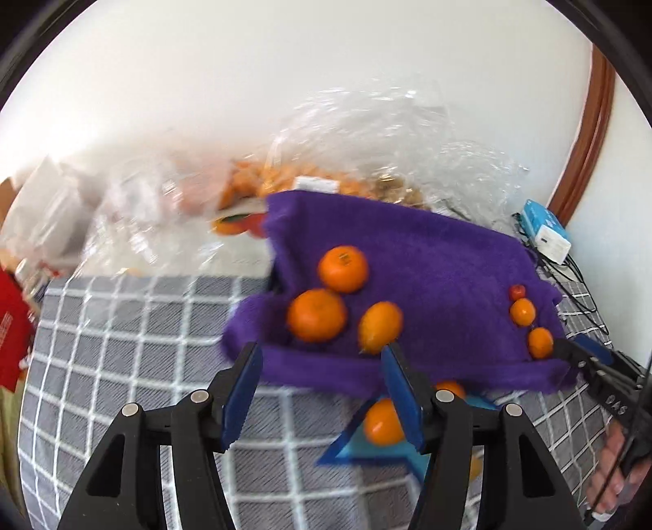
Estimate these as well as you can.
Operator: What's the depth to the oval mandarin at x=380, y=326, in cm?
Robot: About 17.8 cm from the camera.
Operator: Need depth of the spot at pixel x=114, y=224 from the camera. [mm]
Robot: I'd estimate 198 mm.
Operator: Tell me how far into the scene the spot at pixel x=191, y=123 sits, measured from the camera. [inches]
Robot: About 11.8 in from the camera.
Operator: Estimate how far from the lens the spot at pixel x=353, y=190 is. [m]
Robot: Depth: 0.309 m.
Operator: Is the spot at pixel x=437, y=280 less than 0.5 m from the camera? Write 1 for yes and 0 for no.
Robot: 1
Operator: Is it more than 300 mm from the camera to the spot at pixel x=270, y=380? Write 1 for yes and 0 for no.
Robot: 0
